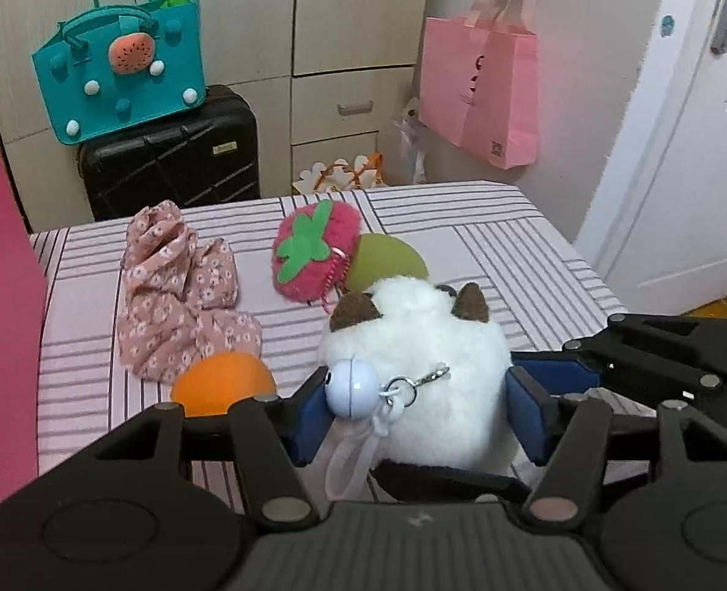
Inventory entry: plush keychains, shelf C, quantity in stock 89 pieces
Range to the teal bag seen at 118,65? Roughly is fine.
~588 millimeters
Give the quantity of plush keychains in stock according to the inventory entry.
The entry lists 89 pieces in stock.
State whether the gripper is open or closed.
The gripper is partly open, with its jaws on either side of the white plush toy.
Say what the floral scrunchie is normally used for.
Tying back hair
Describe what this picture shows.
A black gripper holds a fluffy white plush toy over a striped surface with a scrunchie and other small colourful items, while bags and a black case stand in the background.
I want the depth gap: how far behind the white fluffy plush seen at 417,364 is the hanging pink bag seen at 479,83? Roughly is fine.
~651 millimeters
